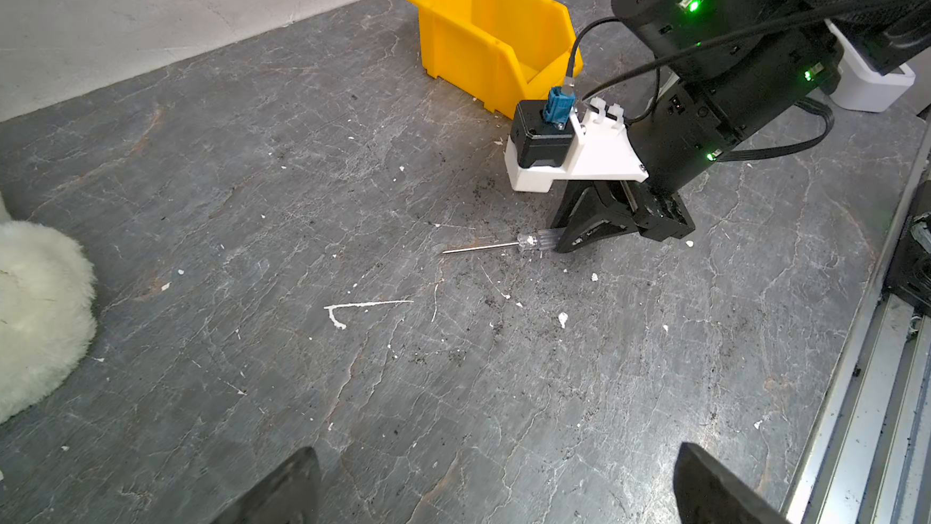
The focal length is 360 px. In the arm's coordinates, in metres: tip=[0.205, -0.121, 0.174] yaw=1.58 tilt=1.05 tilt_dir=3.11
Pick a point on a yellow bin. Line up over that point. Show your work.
Yellow bin: pixel (462, 46)
Where the gripper would land: (479, 502)
Offset right in the image ≈ -0.031 m
Offset up in the image ≈ 0.402 m
Image right, in the arm's axes = (cos(yaw), sin(yaw)) = (cos(1.58), sin(1.58)) = (-0.009, 1.000)
Image up, in the arm's axes = (-sin(yaw), cos(yaw)) = (-1.000, -0.009)
Move = offset right · image right + offset up · image up = -0.031 · (-0.009, 1.000) + 0.402 · (-1.000, -0.009) = (-0.402, -0.035) m
Goal = tip + move = (0.205, -0.121) + (-0.402, -0.035) = (-0.197, -0.156) m
Distance to move = √((-0.402)² + (-0.035)²) = 0.404 m
Lined up before the move (within 0.02 m)? 0.404 ≥ 0.02, so no
